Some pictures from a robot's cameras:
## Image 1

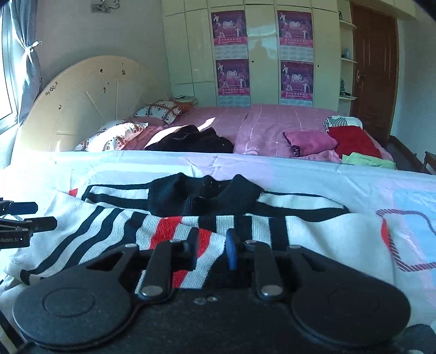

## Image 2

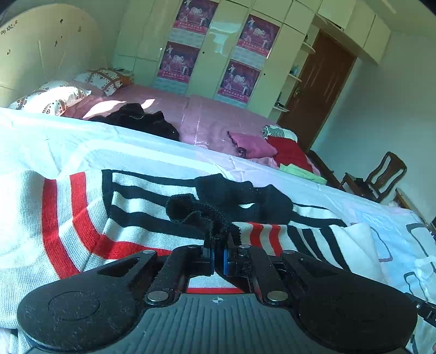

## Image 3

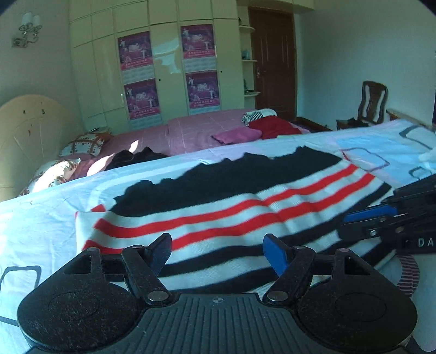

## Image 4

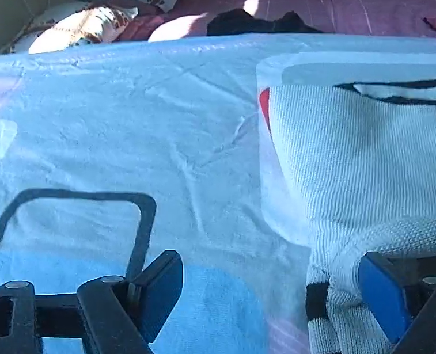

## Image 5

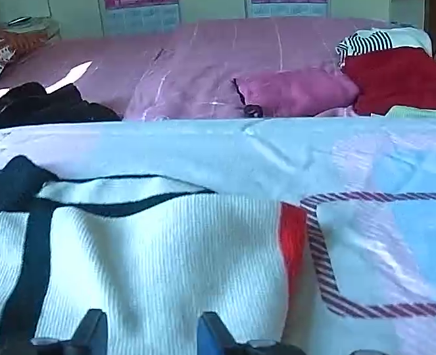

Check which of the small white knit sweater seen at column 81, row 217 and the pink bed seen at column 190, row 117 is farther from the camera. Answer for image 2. the pink bed
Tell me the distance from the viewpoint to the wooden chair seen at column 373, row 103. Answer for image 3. approx. 5.6 feet
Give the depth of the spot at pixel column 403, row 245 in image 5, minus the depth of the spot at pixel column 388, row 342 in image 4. 0.3 feet
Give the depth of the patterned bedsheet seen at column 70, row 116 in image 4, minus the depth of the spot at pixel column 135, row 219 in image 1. 0.5 feet
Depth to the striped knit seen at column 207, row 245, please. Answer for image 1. approx. 0.6 feet
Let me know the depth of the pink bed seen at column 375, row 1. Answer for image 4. approx. 4.2 feet
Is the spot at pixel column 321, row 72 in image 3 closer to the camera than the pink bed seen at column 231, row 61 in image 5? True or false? false
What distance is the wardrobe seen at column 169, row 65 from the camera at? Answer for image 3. approx. 6.6 feet
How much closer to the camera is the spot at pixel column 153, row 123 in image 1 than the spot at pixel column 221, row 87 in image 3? 2.9 feet
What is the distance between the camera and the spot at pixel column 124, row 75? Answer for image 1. approx. 4.8 feet
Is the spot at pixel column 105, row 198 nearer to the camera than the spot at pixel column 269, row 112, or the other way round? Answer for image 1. the spot at pixel column 105, row 198
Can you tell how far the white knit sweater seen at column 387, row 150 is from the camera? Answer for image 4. approx. 0.8 feet
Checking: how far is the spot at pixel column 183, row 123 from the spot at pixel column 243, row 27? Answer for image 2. approx. 5.3 feet
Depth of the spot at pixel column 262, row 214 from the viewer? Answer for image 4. approx. 0.8 feet
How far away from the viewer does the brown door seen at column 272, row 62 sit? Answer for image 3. approx. 8.9 feet
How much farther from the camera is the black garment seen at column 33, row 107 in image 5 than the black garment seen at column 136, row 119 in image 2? 0.8 feet
